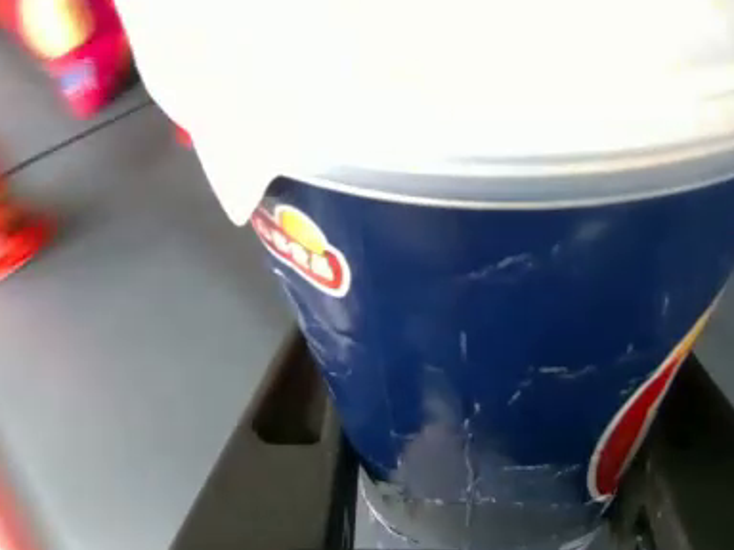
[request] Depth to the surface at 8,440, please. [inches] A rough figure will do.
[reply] 12 in
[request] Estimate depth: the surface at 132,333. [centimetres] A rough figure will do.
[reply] 34 cm
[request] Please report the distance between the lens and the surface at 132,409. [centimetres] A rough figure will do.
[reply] 31 cm
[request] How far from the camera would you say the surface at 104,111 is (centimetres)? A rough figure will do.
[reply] 49 cm
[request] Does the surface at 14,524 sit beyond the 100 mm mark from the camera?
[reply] yep
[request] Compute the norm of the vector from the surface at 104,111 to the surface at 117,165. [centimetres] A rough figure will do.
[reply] 7 cm
